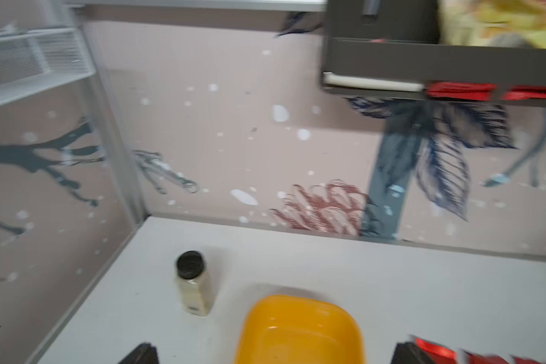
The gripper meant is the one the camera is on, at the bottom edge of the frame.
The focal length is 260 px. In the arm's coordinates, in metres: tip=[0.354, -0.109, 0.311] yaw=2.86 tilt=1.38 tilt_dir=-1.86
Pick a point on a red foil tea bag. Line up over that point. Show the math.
Red foil tea bag: pixel (442, 354)
Where the gripper would land: below the image
Offset right in the image ≈ 0.255 m
Offset up in the image ≈ 0.131 m
Image right, in the arm's axes = (cos(yaw), sin(yaw)) = (cos(2.86), sin(2.86)) = (-0.961, 0.278)
Image up, in the arm's axes = (-sin(yaw), cos(yaw)) = (-0.278, -0.961)
Move = offset right × image right + offset up × image up = 0.255 × (-0.961, 0.278) + 0.131 × (-0.278, -0.961) = (-0.281, -0.055) m
Goal = tip + move = (0.354, -0.109) + (-0.281, -0.055) = (0.073, -0.164) m
Distance to move = √((-0.281)² + (-0.055)²) = 0.286 m
Lined up already (within 0.02 m)? 0.286 ≥ 0.02, so no
